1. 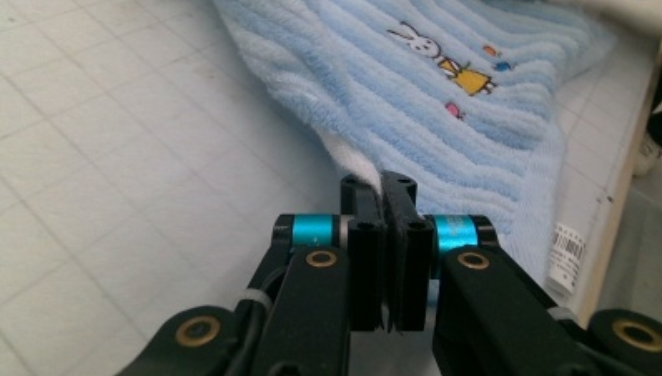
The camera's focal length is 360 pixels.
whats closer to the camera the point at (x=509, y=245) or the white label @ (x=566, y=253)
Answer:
Should be the point at (x=509, y=245).
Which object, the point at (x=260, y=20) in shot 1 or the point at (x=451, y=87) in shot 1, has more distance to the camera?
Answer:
I'd go with the point at (x=451, y=87) in shot 1.
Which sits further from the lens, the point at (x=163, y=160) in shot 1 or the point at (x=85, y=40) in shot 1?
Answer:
The point at (x=85, y=40) in shot 1 sits farther back.
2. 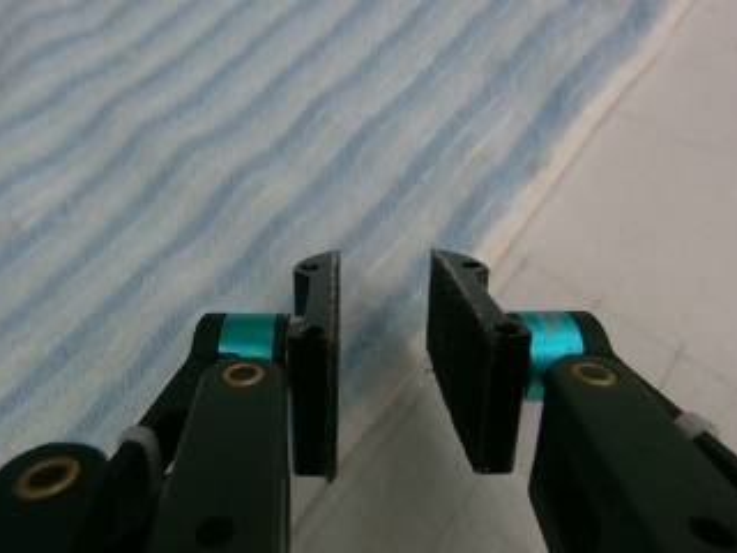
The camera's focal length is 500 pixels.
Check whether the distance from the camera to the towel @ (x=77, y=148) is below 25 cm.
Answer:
Yes.
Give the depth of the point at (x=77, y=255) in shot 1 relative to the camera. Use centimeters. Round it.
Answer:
The camera is 10 cm from the point at (x=77, y=255) in shot 1.
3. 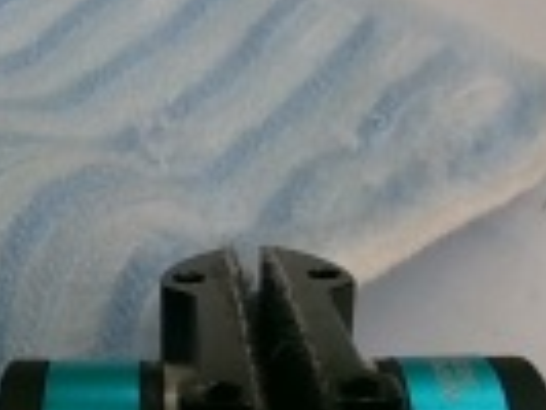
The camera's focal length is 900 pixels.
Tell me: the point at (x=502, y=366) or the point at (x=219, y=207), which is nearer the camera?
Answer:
The point at (x=502, y=366) sits closer.
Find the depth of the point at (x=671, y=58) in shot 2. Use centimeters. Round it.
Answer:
I'd say 16 cm.
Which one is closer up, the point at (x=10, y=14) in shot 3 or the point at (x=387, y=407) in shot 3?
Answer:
The point at (x=387, y=407) in shot 3 is closer.
